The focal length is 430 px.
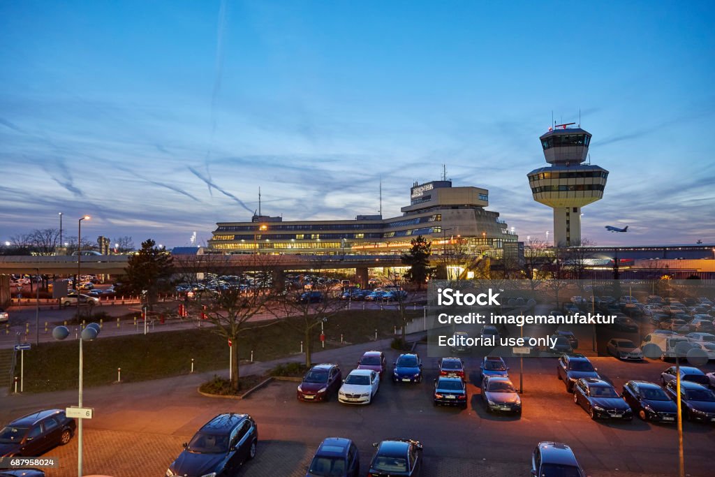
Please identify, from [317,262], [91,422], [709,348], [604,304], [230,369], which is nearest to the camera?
[91,422]

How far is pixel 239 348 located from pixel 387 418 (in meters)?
16.2

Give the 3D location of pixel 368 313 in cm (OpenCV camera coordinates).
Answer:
(113, 785, 4516)

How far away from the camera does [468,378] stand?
79.7 ft

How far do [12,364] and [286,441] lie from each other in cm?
1828

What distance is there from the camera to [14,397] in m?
20.3

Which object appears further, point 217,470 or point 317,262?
point 317,262

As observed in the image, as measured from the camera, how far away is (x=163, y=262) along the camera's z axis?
43.1 metres

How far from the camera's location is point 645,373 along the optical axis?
24.9m

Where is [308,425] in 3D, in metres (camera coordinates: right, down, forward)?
(-1.86, 7.18, 16.64)

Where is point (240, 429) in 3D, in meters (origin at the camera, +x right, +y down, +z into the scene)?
(-3.61, 5.90, 13.37)

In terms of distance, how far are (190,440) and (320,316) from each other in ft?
71.9

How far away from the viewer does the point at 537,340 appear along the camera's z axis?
32625 millimetres

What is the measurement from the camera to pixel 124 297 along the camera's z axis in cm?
5331

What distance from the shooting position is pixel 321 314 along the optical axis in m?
36.0

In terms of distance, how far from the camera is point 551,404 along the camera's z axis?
19438 millimetres

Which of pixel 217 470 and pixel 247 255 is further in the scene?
pixel 247 255

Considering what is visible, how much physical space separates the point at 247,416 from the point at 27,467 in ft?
20.1

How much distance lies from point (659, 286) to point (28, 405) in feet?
213

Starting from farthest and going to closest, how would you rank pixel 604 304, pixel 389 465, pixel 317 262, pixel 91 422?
pixel 317 262
pixel 604 304
pixel 91 422
pixel 389 465

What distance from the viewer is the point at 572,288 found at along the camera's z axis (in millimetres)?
60438

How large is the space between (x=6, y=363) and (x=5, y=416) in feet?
25.2

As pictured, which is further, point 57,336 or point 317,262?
point 317,262
